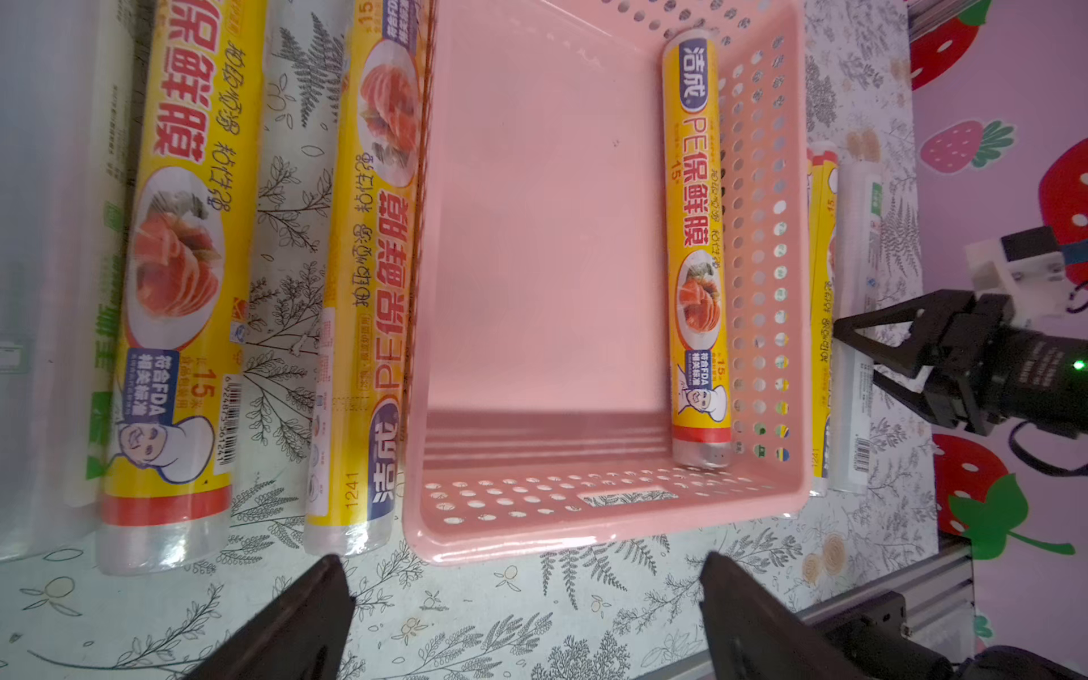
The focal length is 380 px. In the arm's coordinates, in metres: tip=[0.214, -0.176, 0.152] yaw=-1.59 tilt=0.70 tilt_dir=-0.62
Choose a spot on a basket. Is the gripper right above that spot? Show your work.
Basket: at (538, 459)
Where the gripper would land: (438, 477)
Error right in the picture ~ 0.070 m
Error up in the picture ~ -0.002 m
Picture right, in the arm's axes = (cos(yaw), sin(yaw)) = (cos(-1.59), sin(-1.59)) = (-0.019, -1.000)
Picture up, in the arm's axes = (-sin(yaw), cos(yaw)) = (1.000, -0.019)
Move = error right * picture right + error up * picture up = 0.070 * (-0.019, -1.000) + (-0.002) * (1.000, -0.019) = (-0.003, -0.070) m
Goal = tip + move = (0.214, -0.176) + (-0.003, -0.070) = (0.211, -0.246) m
Distance to move = sqrt((-0.003)**2 + (-0.070)**2) = 0.070 m
Lined up (within 0.02 m)? 0.070 >= 0.02, so no
